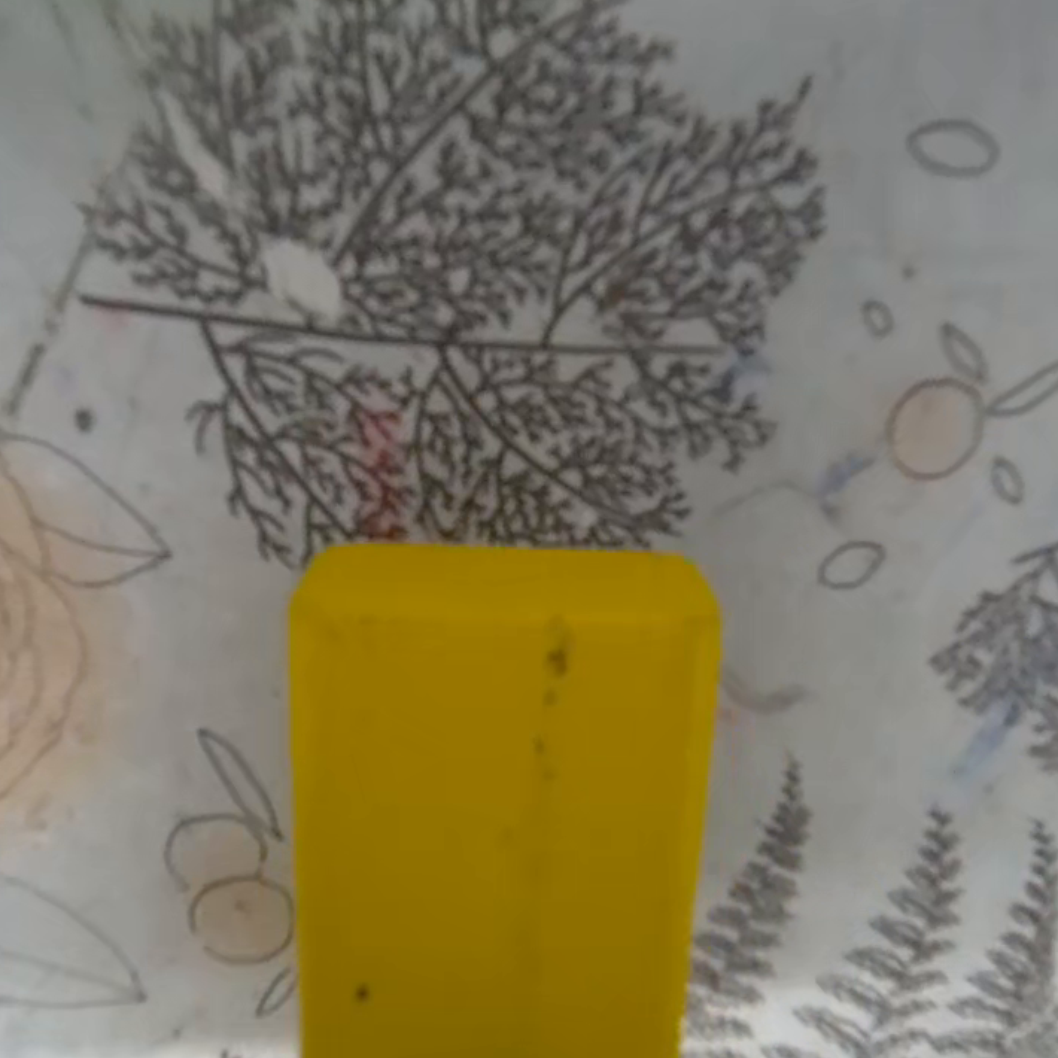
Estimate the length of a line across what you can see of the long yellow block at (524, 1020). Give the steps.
Physical span ≈ 2.8 cm
Opposite edges: (304, 1020), (680, 1020)
Span in pixels = 680 - 304 = 376 px
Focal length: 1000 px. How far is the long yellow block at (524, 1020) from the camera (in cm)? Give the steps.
Distance = focal length × physical span / span in pixels = 1000 × 2.8 / 376 = 7.4 cm
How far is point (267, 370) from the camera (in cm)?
8.5
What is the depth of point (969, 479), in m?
0.095
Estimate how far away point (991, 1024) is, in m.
0.120
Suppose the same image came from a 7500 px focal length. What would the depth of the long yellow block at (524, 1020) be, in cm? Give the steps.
Distance = focal length × physical span / span in pixels = 7500 × 2.8 / 376 = 55.9 cm
